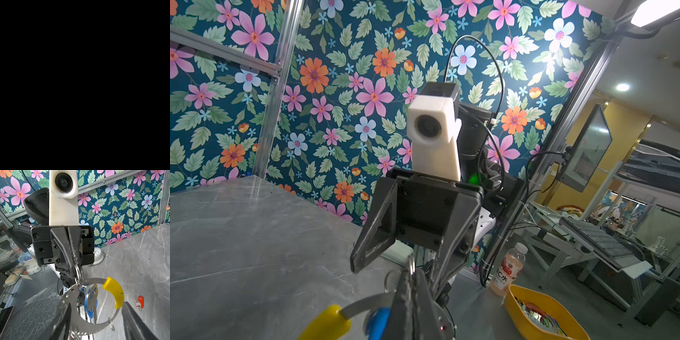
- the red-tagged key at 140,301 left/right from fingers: Right 7.4 inches
